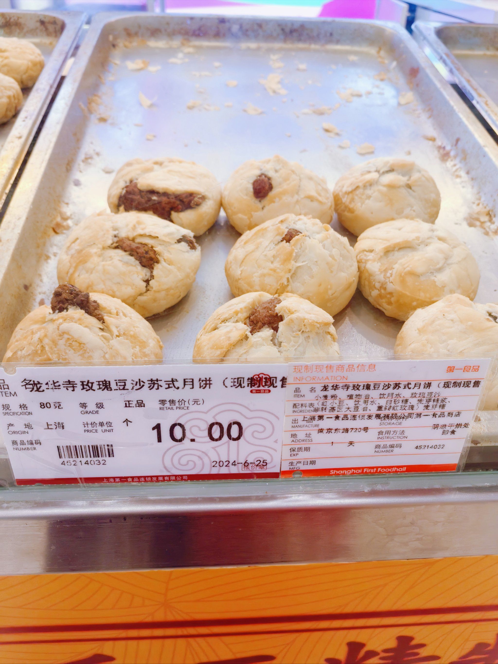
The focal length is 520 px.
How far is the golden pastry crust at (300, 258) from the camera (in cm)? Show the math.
Endpoints: (225, 266), (358, 266)
Physical size ≈ 7.4 cm
Size in the image = 358 - 225 = 133 px
Depth = focal length × physical size / size in the image = 520 × 7.4 / 133 = 28.9 cm
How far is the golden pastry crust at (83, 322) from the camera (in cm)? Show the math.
Endpoints: (7, 344), (161, 342)
Physical size ≈ 7.0 cm
Size in the image = √((161 - 7)² + (344 - 342)²) = 154 px
Depth = focal length × physical size / size in the image = 520 × 7.0 / 154 = 23.6 cm
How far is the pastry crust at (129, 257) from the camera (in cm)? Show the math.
Endpoints: (69, 235), (192, 284)
Physical size ≈ 7.3 cm
Size in the image = √((192 - 69)² + (284 - 235)²) = 132 px
Depth = focal length × physical size / size in the image = 520 × 7.3 / 132 = 28.8 cm
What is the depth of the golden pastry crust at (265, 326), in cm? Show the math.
Endpoints: (197, 334), (336, 334)
Physical size ≈ 6.5 cm
Size in the image = 336 - 197 = 139 px
Depth = focal length × physical size / size in the image = 520 × 6.5 / 139 = 24.3 cm
